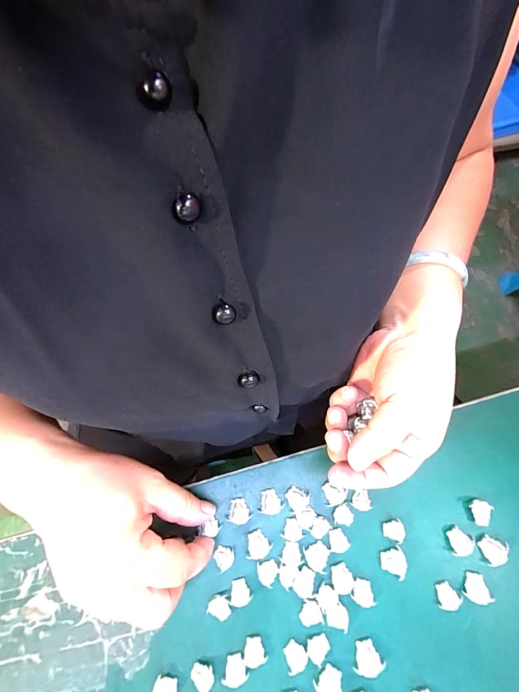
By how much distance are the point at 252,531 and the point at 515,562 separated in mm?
189

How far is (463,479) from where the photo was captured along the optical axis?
233mm

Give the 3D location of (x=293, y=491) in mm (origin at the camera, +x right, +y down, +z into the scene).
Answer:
(26, 112, 222)

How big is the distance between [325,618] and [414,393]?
166 millimetres

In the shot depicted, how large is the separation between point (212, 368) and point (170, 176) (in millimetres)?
87

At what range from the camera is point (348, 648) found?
0.636 feet

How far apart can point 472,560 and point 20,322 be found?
1.050 ft

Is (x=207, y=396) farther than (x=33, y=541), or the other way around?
(x=33, y=541)

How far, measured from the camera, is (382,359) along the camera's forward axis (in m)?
0.195

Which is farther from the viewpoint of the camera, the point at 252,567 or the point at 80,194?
the point at 252,567

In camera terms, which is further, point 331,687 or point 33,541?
point 33,541

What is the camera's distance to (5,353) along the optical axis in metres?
0.137

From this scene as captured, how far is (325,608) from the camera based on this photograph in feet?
0.655

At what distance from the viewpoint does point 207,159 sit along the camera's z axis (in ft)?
0.346

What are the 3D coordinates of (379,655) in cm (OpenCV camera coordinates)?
(7.9, 20.5, 19.2)

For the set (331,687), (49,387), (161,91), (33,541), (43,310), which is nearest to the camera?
(161,91)

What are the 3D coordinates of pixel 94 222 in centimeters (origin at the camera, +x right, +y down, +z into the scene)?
(-6.7, -5.0, 11.7)

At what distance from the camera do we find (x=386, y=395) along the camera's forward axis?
0.592 ft

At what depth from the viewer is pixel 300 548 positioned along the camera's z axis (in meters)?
0.212

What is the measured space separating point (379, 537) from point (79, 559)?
20.2 centimetres

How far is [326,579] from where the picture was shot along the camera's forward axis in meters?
0.206

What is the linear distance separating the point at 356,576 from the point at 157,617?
135 mm

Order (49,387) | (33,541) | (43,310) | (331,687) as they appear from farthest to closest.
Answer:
(33,541), (331,687), (49,387), (43,310)
